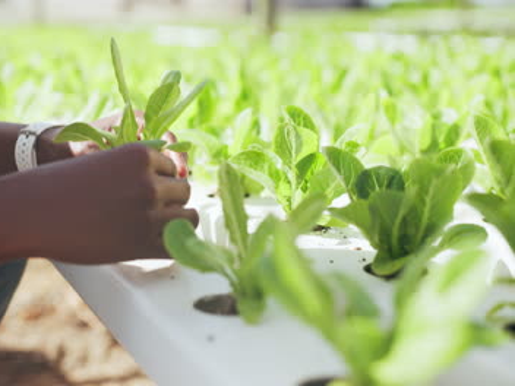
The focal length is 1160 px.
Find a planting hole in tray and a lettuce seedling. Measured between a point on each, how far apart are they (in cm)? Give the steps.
Planting hole in tray: at (218, 304), depth ≈ 78.2 cm
Lettuce seedling: at (230, 258), depth ≈ 76.6 cm
Gap in the image plane ≈ 3.3 cm
Depth gap = 78.2 - 76.6 = 1.6 cm
Straight-line distance = √(gap in the image plane² + depth gap²) = √(3.3² + 1.6²) = 3.7 cm
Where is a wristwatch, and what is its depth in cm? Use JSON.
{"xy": [29, 144], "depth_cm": 105.6}
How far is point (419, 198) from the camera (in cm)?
79.1
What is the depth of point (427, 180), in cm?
78.7
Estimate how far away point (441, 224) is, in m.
0.787
